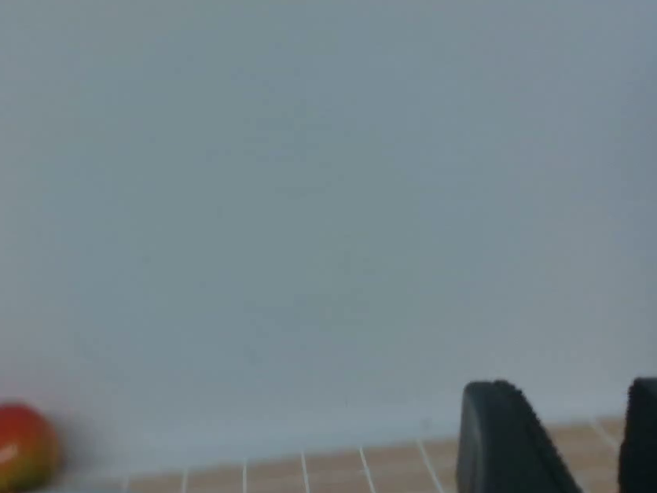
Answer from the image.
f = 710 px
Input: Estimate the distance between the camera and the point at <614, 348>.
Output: 60.8 cm
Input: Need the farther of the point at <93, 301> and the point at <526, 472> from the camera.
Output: The point at <93, 301>
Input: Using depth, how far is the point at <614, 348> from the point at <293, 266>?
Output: 27.6 cm
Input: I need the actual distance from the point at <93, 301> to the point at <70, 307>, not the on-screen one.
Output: 1.9 cm
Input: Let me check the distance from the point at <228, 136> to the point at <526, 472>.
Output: 47.2 cm
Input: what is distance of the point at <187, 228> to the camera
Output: 55.0 cm
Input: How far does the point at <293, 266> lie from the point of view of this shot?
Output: 56.6 cm
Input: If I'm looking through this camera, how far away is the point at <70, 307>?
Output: 56.1 cm
